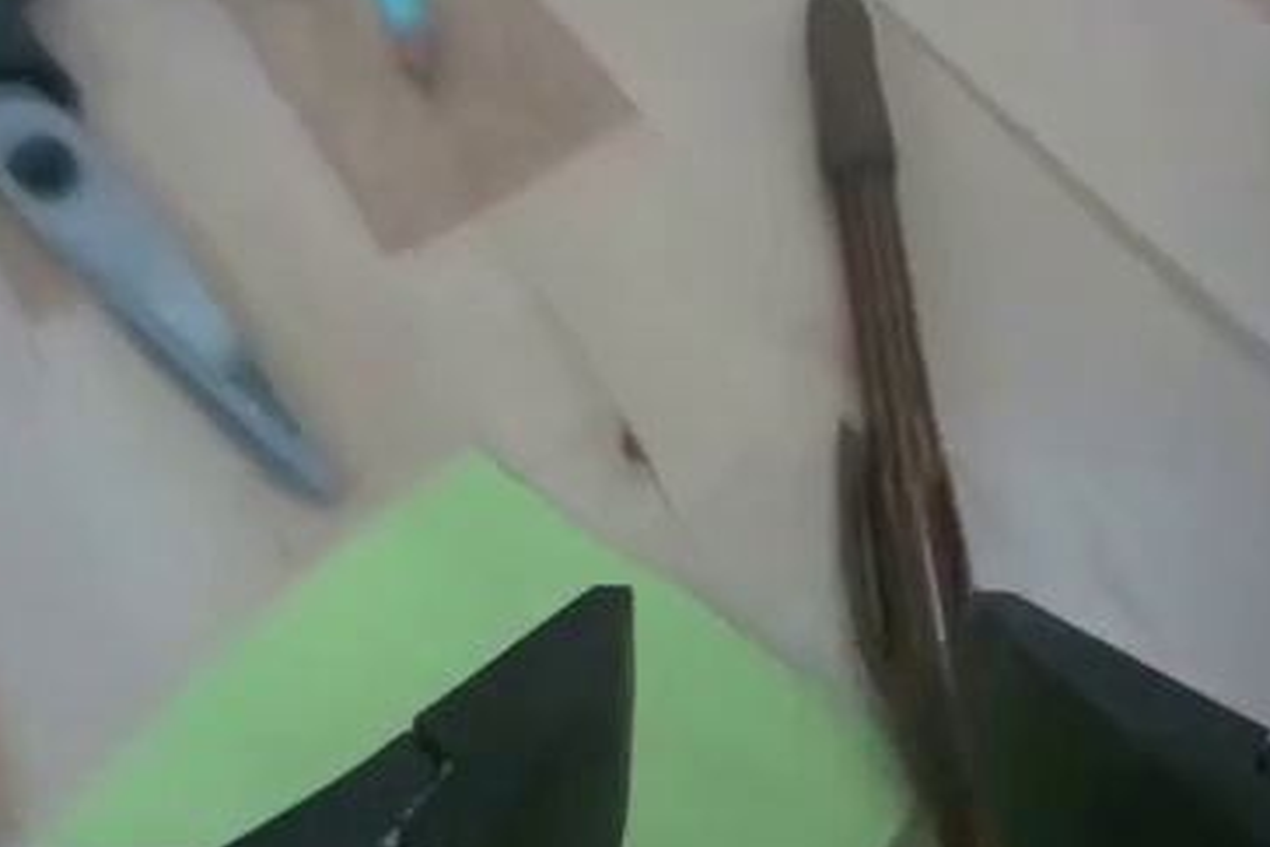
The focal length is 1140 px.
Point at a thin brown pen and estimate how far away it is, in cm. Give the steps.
Pixel: (893, 484)
Opposite edges: (836, 452), (939, 435)
Apparent span = √((939 − 836)² + (452 − 435)²) = 104 px
Real span ≈ 1.4 cm
Depth = focal length × real span / apparent span = 1140 × 1.4 / 104 = 15.3 cm
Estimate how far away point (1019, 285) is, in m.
0.16
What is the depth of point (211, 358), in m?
0.17
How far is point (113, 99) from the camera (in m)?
0.20
